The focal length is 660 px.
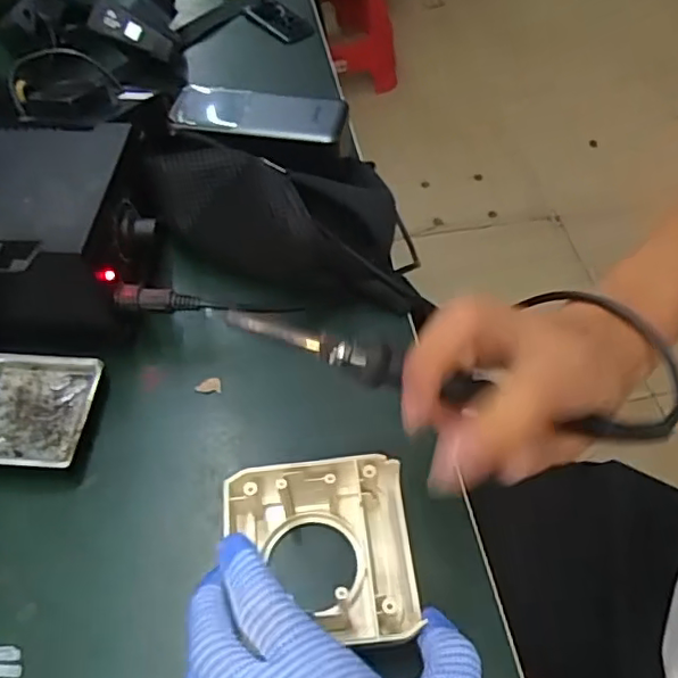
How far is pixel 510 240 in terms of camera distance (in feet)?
5.08

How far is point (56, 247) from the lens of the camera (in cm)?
34.5

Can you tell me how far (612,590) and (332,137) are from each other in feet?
1.40

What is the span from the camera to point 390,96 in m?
1.94

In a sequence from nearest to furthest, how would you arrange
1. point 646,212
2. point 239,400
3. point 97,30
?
point 239,400 < point 97,30 < point 646,212

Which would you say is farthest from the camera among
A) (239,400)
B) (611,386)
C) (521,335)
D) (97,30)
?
(97,30)

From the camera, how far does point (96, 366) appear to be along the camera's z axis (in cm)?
38.9

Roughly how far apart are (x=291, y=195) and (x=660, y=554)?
417 mm

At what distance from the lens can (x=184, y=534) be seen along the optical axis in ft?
1.13

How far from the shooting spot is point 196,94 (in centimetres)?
49.6

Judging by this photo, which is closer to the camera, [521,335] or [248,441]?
[521,335]

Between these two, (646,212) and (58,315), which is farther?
(646,212)

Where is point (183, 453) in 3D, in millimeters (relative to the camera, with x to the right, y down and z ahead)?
(-89, 65, 374)

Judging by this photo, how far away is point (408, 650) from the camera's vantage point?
0.958 ft

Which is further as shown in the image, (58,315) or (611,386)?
(58,315)

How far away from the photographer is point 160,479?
36.5 centimetres

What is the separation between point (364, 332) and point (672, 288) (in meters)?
0.18

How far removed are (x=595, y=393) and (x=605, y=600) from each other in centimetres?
34.2

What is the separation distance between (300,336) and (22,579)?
0.20 meters

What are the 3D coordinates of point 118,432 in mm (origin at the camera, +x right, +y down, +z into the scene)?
(-127, 54, 379)

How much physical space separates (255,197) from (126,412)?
15.6cm

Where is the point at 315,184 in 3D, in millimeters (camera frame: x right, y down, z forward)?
(-15, -102, 434)

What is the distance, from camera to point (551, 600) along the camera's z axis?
21.51 inches
